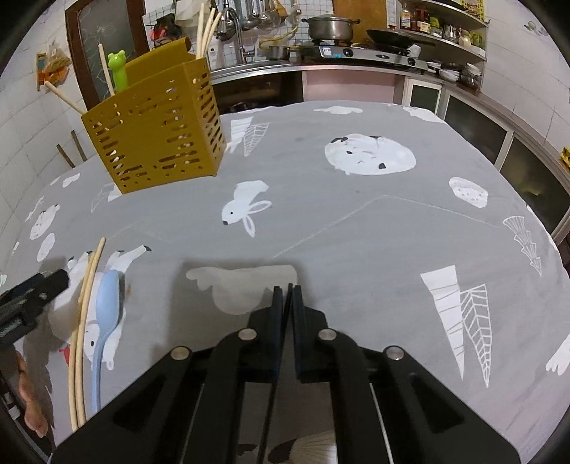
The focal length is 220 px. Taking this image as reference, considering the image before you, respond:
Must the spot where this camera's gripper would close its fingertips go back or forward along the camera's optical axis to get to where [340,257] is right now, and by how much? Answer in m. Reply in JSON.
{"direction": "forward", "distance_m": 0.020}

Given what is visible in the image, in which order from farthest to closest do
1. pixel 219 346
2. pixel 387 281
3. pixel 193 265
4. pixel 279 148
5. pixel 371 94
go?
pixel 371 94, pixel 279 148, pixel 193 265, pixel 387 281, pixel 219 346

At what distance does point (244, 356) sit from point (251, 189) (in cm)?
16.0

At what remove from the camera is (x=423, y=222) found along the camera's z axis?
16.2cm

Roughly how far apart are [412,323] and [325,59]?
1.13m

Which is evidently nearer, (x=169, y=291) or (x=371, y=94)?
(x=169, y=291)

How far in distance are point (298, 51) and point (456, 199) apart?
135.9 cm

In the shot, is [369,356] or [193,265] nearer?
[369,356]

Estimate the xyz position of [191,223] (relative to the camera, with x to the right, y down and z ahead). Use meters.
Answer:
(-0.084, -0.010, 0.183)

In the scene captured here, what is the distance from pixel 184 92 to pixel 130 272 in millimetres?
168

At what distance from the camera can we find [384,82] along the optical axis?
34.81 inches

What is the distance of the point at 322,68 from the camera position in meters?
0.75

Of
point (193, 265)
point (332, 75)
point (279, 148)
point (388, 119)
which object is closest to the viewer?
point (193, 265)

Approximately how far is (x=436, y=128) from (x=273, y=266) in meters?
0.37

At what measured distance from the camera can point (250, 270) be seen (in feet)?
0.49

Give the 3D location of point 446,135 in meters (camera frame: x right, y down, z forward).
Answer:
(0.270, -0.166, 0.268)

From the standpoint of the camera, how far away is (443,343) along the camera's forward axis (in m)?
0.10

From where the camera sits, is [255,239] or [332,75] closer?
[255,239]

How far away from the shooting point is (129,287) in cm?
14.5

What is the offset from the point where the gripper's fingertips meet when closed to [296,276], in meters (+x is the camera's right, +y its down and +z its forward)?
(0.006, -0.009, 0.014)

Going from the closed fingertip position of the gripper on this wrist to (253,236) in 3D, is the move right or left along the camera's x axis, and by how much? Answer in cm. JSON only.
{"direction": "left", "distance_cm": 2.6}

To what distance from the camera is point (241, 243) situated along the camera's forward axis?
0.16 metres

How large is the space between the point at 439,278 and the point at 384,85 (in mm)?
1212

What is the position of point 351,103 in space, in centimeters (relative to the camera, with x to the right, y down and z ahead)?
(11.6, -23.3, 32.9)

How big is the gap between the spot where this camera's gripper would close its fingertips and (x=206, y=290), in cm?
5.7

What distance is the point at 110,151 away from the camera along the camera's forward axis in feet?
0.61

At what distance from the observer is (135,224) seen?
0.625ft
